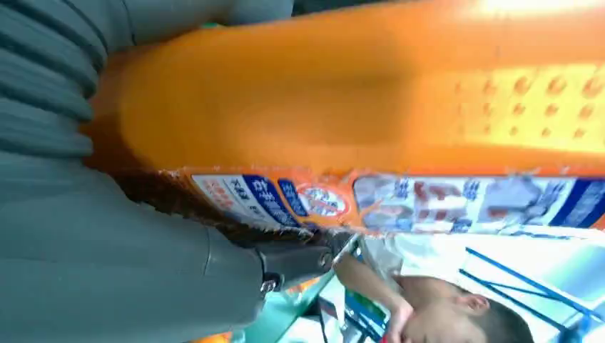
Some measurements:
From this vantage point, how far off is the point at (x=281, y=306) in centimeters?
74.2 cm

